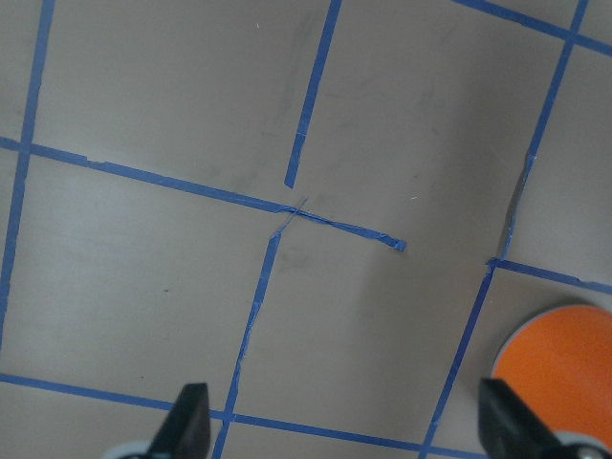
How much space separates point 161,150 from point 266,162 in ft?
0.328

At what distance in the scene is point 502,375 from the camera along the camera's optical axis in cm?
48.9

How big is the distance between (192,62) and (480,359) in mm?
441

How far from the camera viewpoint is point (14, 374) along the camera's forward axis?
45.7 cm

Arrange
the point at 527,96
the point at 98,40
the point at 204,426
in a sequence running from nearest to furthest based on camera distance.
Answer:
the point at 204,426
the point at 98,40
the point at 527,96

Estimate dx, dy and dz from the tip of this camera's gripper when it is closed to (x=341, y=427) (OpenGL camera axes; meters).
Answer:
(0.027, -0.170, -0.350)

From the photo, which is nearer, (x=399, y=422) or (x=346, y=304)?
(x=346, y=304)

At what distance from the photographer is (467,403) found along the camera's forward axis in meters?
0.522

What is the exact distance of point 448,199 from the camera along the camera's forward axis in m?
0.464

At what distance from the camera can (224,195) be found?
439 millimetres

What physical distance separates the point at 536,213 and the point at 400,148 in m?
0.170

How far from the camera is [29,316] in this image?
44.6cm

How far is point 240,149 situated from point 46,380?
31.5cm

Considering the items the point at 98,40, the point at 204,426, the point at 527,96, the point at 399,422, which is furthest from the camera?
the point at 399,422

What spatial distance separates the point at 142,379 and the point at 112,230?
16.3cm

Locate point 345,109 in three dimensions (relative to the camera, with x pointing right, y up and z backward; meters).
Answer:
(0.037, 0.117, -0.433)

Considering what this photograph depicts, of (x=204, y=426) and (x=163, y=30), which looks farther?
(x=163, y=30)

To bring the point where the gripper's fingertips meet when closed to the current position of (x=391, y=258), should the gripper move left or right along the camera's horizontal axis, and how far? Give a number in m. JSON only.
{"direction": "right", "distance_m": 0.077}

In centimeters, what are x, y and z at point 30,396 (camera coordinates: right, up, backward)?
(-29.1, -17.5, -46.3)

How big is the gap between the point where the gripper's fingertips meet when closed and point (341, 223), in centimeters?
30.6

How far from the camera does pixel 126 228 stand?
436 mm

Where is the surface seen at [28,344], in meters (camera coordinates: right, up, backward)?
(-0.286, -0.118, -0.452)

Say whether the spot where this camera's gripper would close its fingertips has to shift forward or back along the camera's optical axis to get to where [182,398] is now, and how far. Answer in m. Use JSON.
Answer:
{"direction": "back", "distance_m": 0.027}

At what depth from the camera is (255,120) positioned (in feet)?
1.399

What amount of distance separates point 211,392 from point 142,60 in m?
0.344

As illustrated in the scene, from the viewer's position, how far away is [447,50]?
431 millimetres
